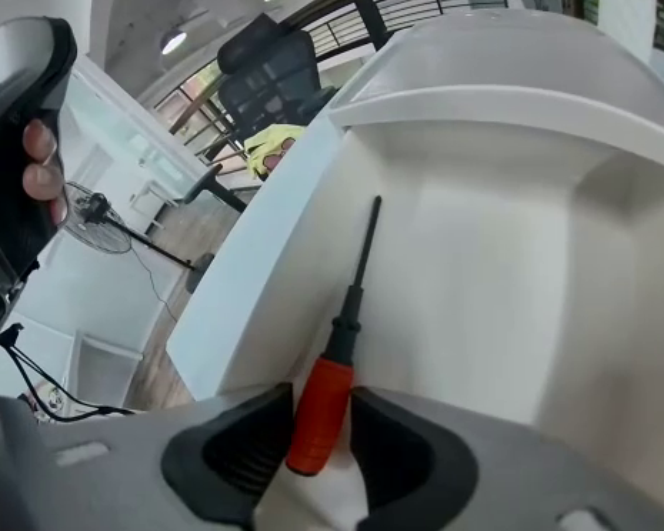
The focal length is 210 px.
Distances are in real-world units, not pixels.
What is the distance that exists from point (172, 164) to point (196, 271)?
1.241 meters

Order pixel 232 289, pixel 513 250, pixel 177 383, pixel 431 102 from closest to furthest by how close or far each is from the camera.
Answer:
pixel 431 102
pixel 513 250
pixel 232 289
pixel 177 383

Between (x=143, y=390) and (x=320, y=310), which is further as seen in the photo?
(x=143, y=390)

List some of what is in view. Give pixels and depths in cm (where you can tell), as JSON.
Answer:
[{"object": "box", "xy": [543, 276]}, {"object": "red handle", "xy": [319, 413], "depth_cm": 9.5}]

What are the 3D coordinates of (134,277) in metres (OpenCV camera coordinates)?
(-1.777, 0.086, 1.511)

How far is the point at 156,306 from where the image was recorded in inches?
67.16

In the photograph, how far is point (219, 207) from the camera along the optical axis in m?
2.275

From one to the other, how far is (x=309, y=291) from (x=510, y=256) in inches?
4.18

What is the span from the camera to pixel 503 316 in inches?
3.30

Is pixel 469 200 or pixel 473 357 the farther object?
pixel 469 200

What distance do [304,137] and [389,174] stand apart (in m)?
0.249

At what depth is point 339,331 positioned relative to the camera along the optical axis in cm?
11.1

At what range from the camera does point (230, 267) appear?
235mm

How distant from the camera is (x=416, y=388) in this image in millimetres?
88

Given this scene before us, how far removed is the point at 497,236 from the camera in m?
0.100

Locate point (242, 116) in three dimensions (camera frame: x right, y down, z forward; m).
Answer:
(-0.434, -0.748, 0.904)

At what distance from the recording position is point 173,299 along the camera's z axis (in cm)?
176.1

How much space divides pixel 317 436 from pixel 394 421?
5.1 cm
